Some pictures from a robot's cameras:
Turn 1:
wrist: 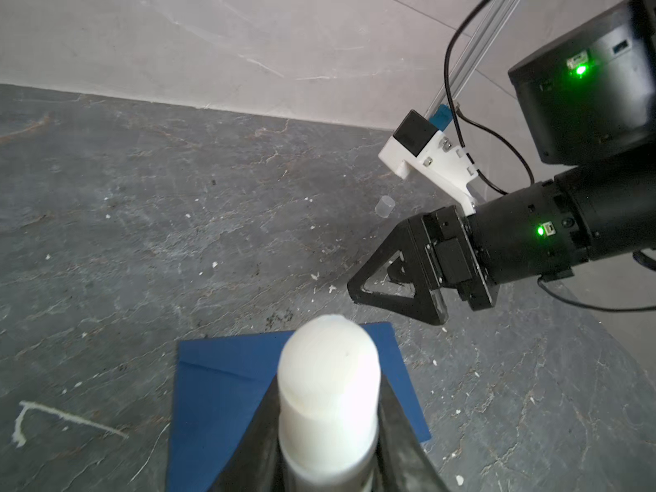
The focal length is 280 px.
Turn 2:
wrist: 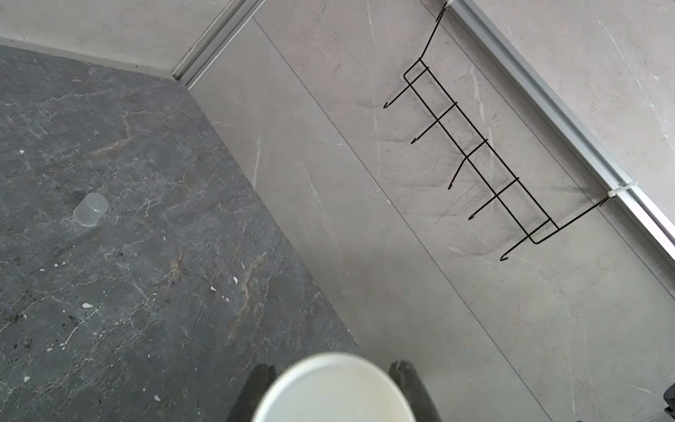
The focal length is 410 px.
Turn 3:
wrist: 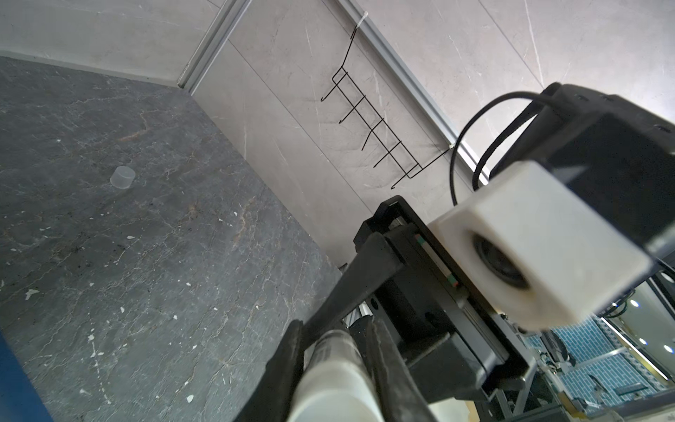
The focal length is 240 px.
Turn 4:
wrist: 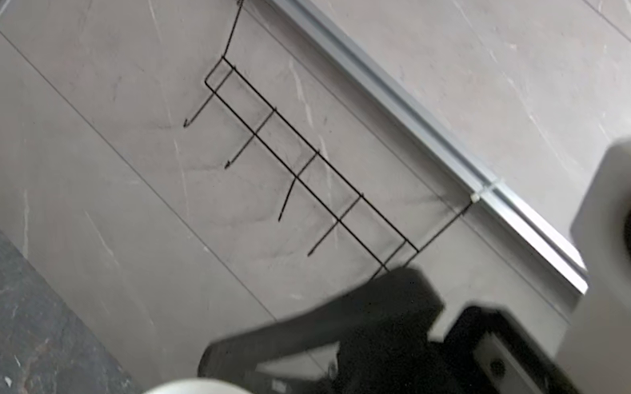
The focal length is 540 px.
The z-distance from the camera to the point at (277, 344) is 0.160m.
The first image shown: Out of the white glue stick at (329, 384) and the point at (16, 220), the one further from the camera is the point at (16, 220).
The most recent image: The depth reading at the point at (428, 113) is 0.689m.
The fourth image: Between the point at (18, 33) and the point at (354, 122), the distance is 0.492m.
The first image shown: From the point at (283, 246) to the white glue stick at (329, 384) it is 0.290m.
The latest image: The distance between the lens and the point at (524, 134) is 0.705m.
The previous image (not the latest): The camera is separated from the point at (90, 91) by 0.449m.
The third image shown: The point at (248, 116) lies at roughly 0.739m from the camera.
